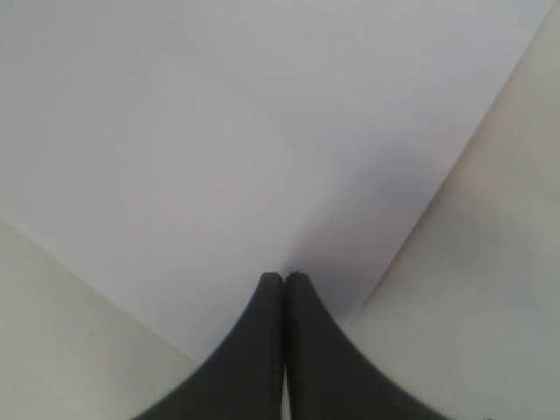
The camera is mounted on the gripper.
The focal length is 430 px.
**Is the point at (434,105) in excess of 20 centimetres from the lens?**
No.

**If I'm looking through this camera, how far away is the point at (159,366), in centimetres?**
About 12.6 centimetres.

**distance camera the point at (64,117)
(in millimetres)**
About 148 millimetres.

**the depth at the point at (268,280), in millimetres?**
About 110 millimetres.

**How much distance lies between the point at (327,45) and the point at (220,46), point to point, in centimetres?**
About 3.7 centimetres.

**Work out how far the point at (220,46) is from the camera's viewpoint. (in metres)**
About 0.152 metres.

